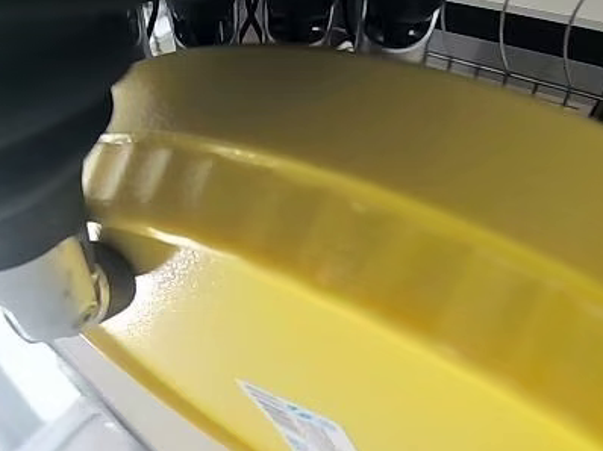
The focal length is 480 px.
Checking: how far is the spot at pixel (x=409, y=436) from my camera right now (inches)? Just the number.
5.3

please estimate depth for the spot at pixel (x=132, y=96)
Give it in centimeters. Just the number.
9.7

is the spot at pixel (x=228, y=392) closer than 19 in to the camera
Yes

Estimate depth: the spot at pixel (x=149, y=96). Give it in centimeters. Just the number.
9.6

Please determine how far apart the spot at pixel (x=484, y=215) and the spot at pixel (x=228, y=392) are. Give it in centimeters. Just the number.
18.0

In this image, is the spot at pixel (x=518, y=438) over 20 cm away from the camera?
No

